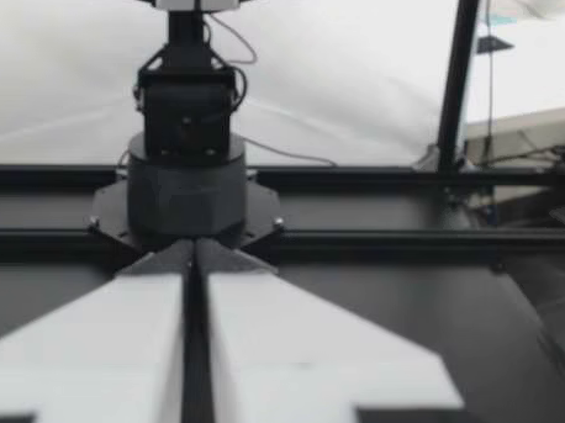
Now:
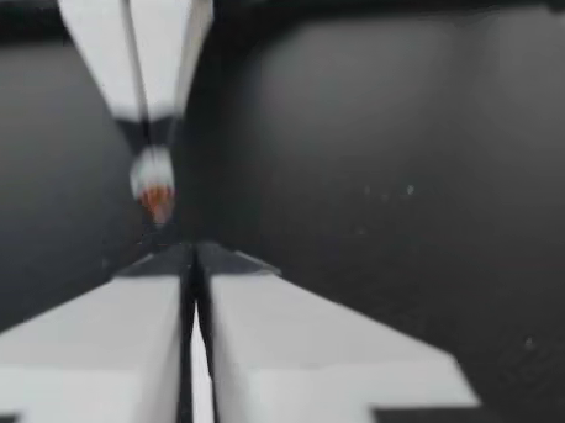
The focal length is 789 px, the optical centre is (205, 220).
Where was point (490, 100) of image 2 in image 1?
[439, 350]
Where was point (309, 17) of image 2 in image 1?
[288, 262]
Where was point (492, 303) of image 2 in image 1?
out of view
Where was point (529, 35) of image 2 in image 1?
[475, 293]
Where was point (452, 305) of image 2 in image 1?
out of view
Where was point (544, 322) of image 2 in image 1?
out of view
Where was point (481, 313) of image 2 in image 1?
out of view
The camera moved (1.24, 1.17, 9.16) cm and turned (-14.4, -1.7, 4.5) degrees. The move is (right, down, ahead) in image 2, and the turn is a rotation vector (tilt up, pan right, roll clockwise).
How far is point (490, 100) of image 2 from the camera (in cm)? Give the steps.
Same point in image 1: (439, 350)
Lens distortion: small
With the camera's turn undone = (439, 350) rotated by (14.4, 1.7, -4.5) degrees = (465, 131)
Disparity in y = 131 − 100 = 31 px
Pixels from centre = 131 − 220 = -89 px
Depth = (focal length × move down − pixels from centre × move ahead) ÷ disparity = (789 × 1.17 − (-89) × 9.16) ÷ 31 = (923.13 − (-815.24)) ÷ 31 = 1738.37 ÷ 31 = 56.1 cm
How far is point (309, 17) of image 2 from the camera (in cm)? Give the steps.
Same point in image 1: (288, 262)
Lens distortion: small
With the camera's turn undone = (288, 262) rotated by (14.4, 1.7, -4.5) degrees = (309, 54)
Disparity in y = 54 − 17 = 37 px
Pixels from centre = 54 − 220 = -166 px
Depth = (focal length × move down − pixels from centre × move ahead) ÷ disparity = (789 × 1.17 − (-166) × 9.16) ÷ 37 = (923.13 − (-1520.56)) ÷ 37 = 2443.69 ÷ 37 = 66.0 cm
